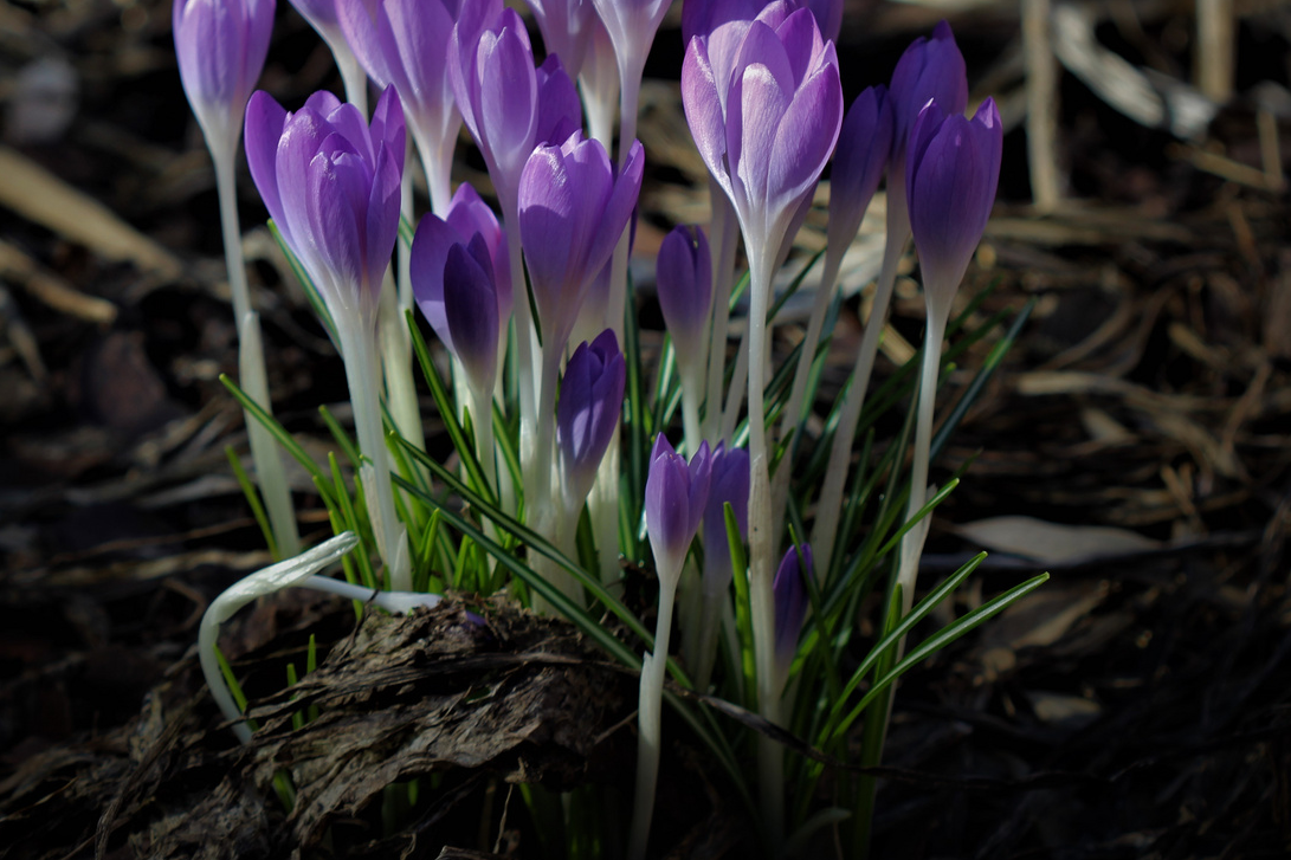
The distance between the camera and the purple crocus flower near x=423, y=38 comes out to 25.2 centimetres.
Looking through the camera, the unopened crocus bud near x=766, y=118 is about 22.7 centimetres away.
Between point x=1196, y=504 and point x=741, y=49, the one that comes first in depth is point x=741, y=49.
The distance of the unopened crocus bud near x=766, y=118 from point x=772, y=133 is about 0.2 centimetres.
